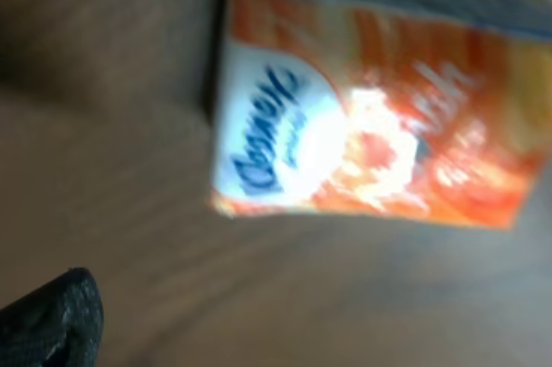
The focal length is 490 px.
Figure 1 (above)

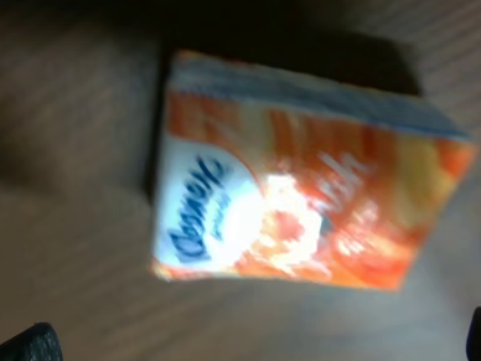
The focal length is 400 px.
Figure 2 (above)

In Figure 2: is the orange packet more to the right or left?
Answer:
Right
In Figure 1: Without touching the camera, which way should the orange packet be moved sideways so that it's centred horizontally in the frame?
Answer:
Left
